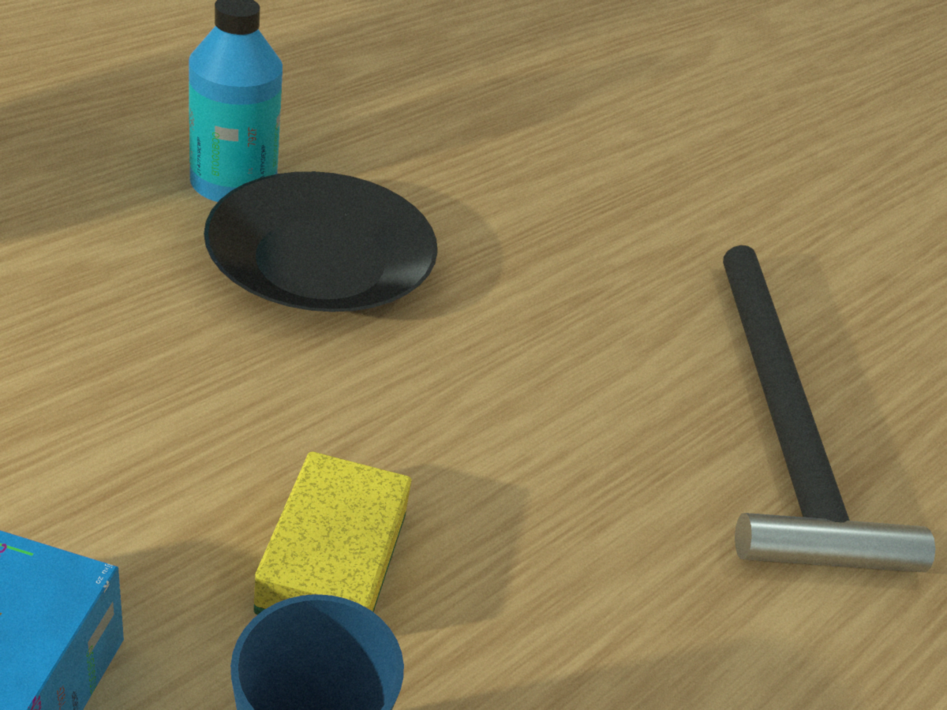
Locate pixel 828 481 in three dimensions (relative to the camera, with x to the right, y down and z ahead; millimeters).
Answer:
(211, 75, 701)

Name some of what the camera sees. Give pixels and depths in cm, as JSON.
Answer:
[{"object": "sponge", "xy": [334, 533], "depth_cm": 60.6}, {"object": "plate", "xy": [320, 241], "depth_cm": 83.4}]

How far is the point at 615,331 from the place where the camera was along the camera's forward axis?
816 millimetres

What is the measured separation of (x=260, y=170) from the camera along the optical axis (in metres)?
0.848

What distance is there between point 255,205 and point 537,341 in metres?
0.224

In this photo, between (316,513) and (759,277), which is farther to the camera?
(759,277)

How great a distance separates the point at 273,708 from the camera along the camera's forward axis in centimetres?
53.1

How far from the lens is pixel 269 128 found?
83.2 centimetres

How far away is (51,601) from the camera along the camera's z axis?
520 mm

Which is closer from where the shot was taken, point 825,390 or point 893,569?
point 893,569

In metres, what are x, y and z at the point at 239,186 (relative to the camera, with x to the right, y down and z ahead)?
(-0.166, -0.120, 0.837)

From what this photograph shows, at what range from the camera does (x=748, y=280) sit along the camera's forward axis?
33.24 inches

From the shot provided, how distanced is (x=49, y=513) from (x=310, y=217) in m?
0.310

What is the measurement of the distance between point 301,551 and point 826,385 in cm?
40.0

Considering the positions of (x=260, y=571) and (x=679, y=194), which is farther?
(x=679, y=194)

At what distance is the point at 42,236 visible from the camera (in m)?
0.798

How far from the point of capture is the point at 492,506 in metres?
0.680

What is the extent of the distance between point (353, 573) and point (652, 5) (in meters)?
0.830
